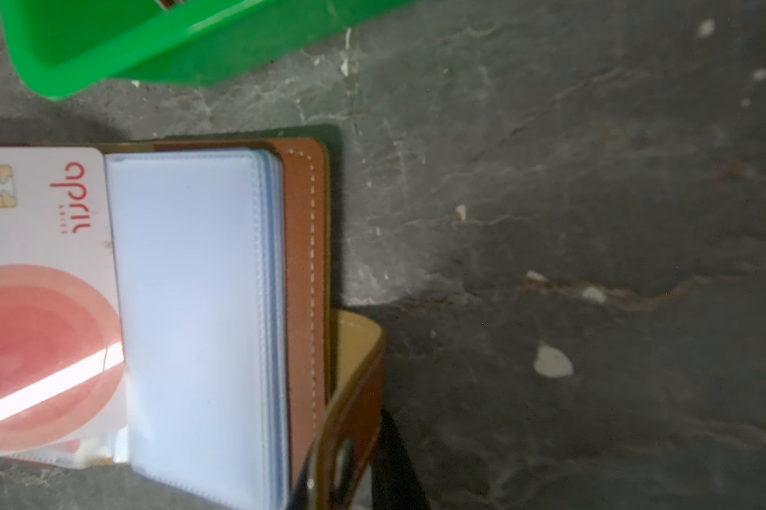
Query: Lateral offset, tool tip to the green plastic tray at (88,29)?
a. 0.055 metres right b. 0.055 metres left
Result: b
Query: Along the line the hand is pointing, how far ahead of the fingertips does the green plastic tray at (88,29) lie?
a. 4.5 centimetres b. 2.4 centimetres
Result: b
